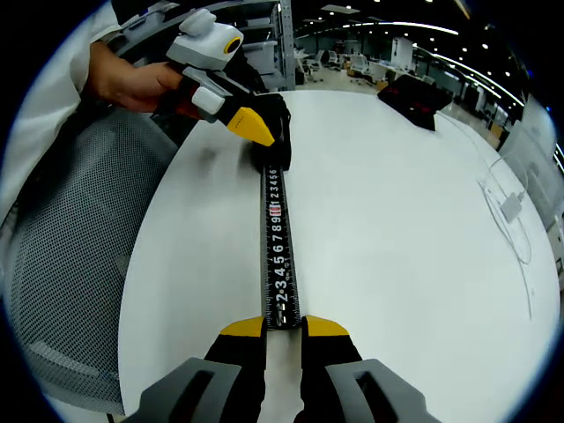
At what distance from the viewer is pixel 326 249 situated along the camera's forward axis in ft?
0.506

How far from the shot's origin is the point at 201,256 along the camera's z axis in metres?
0.157

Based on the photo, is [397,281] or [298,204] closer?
[397,281]

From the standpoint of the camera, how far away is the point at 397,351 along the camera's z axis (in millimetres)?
100

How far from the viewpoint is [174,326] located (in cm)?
12.0

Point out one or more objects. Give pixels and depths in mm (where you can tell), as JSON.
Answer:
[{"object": "mesh chair seat", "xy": [62, 264]}, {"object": "blade", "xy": [277, 251], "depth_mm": 146}, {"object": "case", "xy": [275, 131], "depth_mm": 196}]

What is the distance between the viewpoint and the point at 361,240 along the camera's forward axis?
0.157m

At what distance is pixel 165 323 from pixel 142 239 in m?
0.106

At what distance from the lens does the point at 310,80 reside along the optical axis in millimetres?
2814

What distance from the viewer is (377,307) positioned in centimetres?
12.3

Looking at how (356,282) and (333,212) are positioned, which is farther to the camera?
(333,212)

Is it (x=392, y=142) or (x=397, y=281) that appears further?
(x=392, y=142)

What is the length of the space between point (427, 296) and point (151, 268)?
265 millimetres

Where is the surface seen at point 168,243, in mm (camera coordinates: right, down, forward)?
(-121, 21, 167)

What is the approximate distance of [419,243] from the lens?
149 mm

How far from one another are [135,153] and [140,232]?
0.511ft

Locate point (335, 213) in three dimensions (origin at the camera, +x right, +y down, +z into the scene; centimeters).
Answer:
(4.8, -1.0, 17.4)

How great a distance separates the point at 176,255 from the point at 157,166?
21.2 cm
